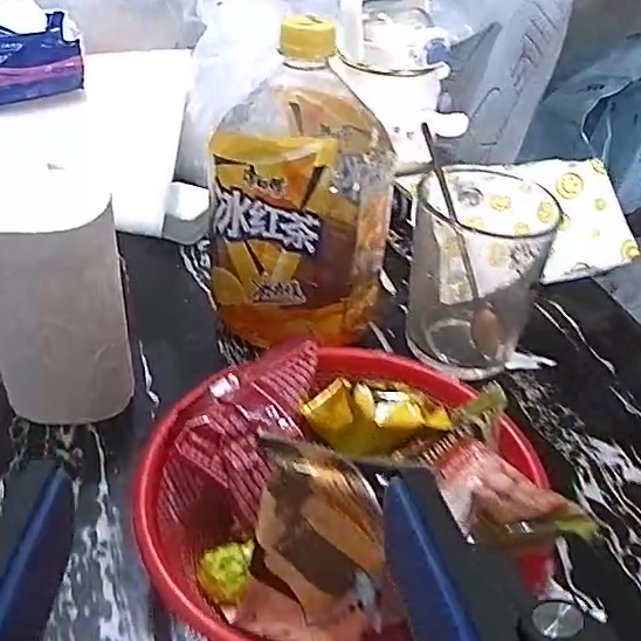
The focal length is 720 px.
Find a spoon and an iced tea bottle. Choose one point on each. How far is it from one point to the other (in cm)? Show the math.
Spoon: at (484, 324), depth ≈ 39.1 cm
Iced tea bottle: at (302, 208), depth ≈ 36.9 cm
Offset in the image plane ≈ 12.5 cm
Depth offset = 39.1 - 36.9 = 2.2 cm
Total distance = √(offset in the image plane² + depth offset²) = √(12.5² + 2.2²) = 12.7 cm
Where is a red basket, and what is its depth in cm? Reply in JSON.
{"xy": [151, 502], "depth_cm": 28.5}
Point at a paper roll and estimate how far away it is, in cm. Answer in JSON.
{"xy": [54, 301], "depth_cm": 34.7}
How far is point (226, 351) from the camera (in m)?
0.449
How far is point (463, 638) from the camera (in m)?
0.074
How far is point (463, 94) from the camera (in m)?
0.687
